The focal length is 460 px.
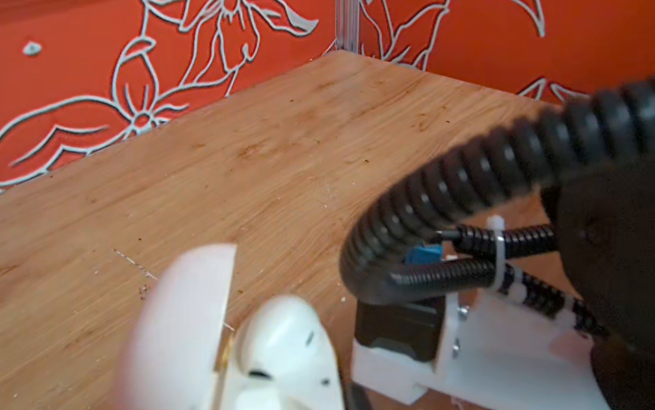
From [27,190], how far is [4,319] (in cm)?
19.5

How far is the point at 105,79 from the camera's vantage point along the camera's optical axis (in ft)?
1.907

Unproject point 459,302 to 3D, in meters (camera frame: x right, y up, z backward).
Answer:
(0.048, -0.033, -0.184)

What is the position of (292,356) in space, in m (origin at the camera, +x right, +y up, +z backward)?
(-0.007, -0.025, -0.087)

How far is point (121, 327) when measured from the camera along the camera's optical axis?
14.20 inches

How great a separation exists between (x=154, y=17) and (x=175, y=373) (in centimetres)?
63.9

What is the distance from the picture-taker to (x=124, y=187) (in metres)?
0.507

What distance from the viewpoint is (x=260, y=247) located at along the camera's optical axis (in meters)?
0.435

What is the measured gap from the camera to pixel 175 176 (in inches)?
20.79

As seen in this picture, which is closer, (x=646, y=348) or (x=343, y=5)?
(x=646, y=348)

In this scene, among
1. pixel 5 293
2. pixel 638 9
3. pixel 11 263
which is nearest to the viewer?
pixel 5 293

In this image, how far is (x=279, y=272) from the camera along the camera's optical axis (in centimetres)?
41.1

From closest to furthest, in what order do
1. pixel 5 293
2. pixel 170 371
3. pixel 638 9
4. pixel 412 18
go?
pixel 170 371 < pixel 5 293 < pixel 638 9 < pixel 412 18

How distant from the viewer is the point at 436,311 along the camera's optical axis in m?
0.177

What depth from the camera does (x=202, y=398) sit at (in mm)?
73

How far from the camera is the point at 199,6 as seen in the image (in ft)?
2.132

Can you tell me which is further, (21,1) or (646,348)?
(21,1)

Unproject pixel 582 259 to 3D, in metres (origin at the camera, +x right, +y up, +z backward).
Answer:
(0.060, -0.011, -0.119)

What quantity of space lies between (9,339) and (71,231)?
12.6 cm

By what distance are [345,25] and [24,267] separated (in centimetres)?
70.9

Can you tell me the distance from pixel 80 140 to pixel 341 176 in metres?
0.358

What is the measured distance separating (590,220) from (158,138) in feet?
1.871

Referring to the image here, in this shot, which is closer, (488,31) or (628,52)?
(628,52)
